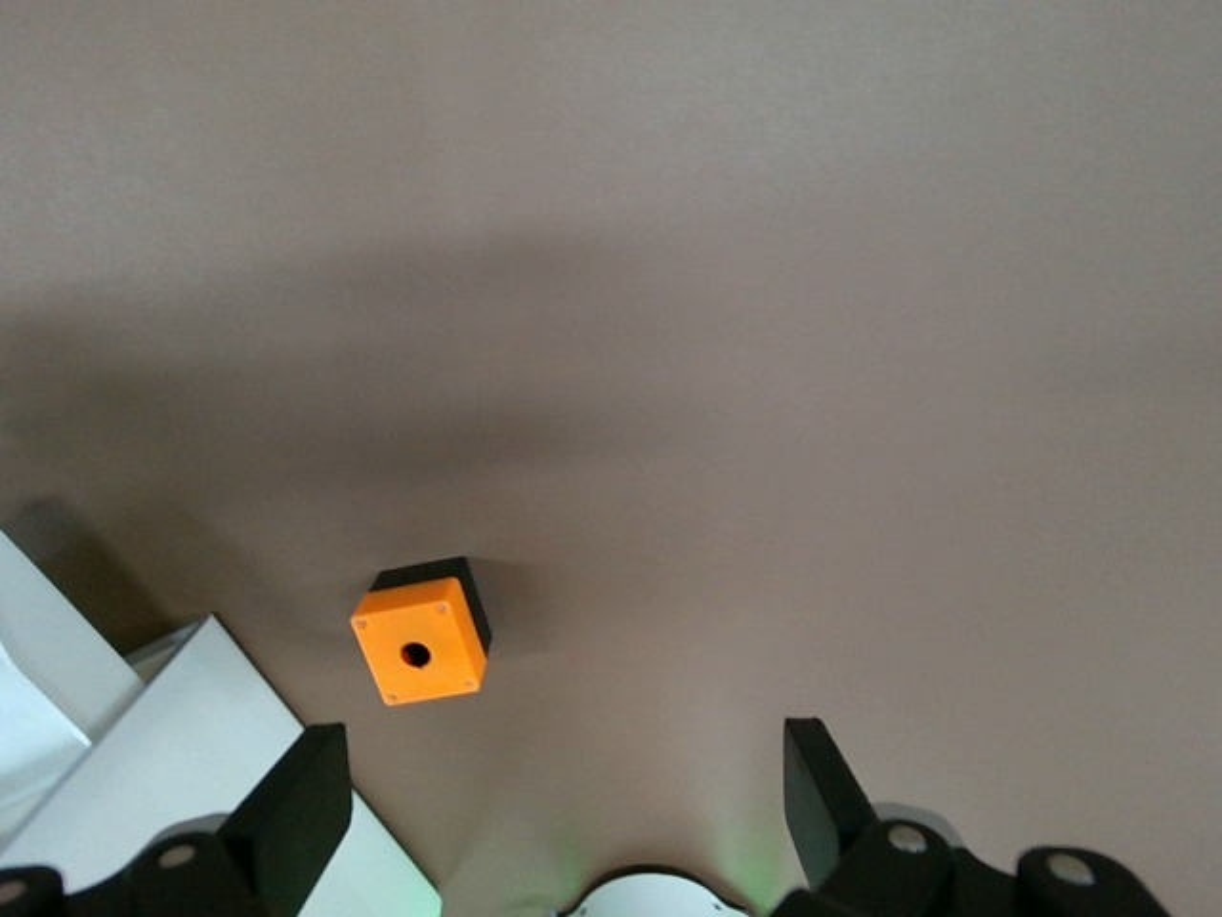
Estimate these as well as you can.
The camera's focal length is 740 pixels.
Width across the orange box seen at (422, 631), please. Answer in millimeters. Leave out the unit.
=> 90
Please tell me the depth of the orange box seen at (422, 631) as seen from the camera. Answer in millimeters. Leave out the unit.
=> 511
